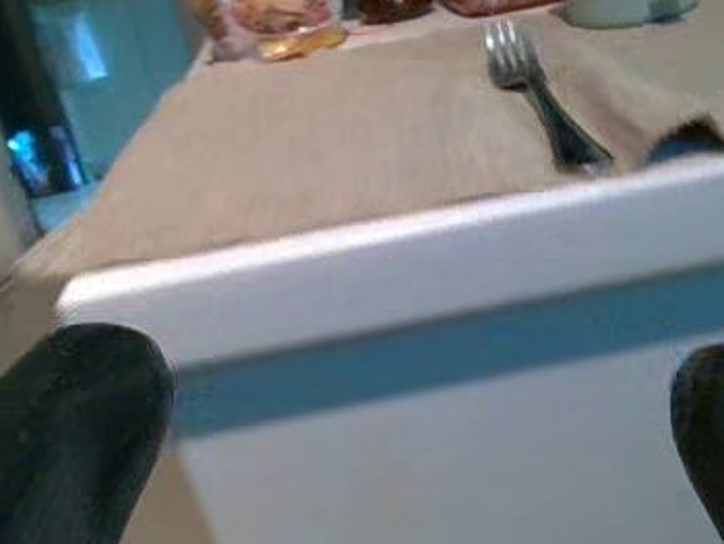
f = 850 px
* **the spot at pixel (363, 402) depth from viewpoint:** 13.8 in
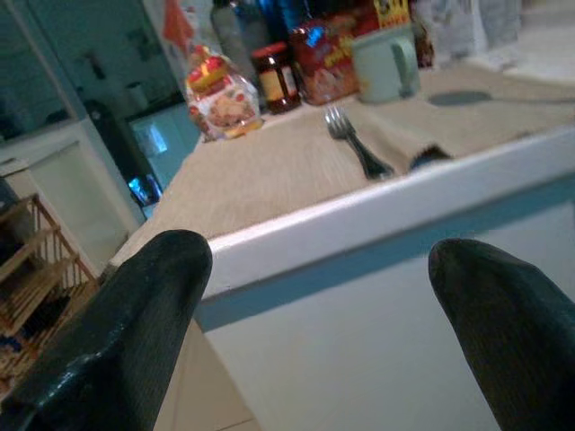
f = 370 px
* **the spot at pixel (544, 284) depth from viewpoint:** 2.7 in
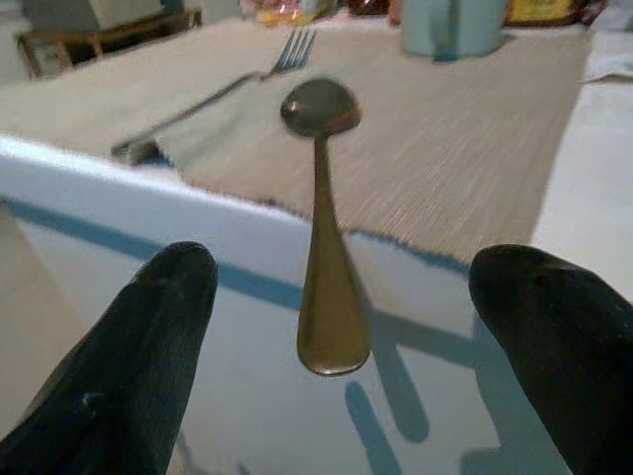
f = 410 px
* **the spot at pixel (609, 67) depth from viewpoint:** 10.5 in
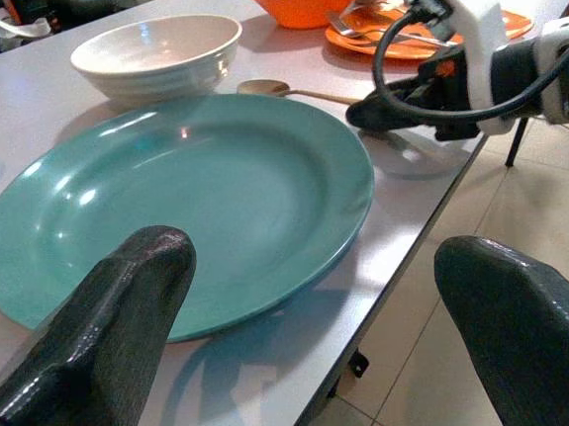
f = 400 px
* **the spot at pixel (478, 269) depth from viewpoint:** 3.4 in
